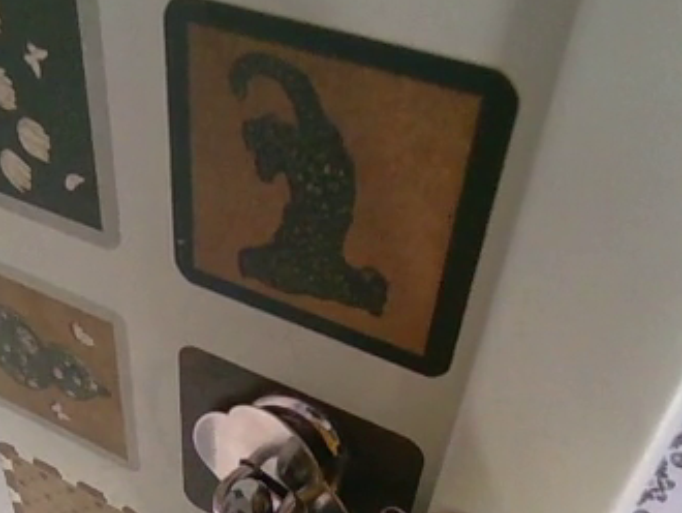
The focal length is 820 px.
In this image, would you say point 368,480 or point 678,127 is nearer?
point 678,127

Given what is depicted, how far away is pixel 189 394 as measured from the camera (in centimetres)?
9.0

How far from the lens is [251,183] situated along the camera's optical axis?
0.073 m

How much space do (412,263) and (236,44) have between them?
0.076ft

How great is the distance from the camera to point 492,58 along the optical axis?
0.195 ft

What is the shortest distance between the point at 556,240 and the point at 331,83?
0.069 ft

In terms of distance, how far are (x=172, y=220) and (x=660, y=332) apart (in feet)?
0.144

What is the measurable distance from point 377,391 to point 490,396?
1.1cm

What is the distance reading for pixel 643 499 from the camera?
70.4 centimetres

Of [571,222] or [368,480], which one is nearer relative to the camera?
[571,222]

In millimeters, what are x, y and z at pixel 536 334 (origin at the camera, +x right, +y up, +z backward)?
(16, -6, -68)

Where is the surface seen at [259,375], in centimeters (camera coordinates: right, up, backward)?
(-0.8, -1.2, -8.4)

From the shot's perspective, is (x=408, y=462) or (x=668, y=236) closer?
(x=668, y=236)

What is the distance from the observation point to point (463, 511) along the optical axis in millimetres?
80

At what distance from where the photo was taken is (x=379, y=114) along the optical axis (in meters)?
0.065

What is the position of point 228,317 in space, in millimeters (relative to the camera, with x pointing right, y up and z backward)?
(-11, -6, -82)

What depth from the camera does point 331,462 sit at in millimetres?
84

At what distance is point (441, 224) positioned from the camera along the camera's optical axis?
67mm

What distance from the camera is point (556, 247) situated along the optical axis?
2.51 inches

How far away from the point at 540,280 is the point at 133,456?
0.201 feet
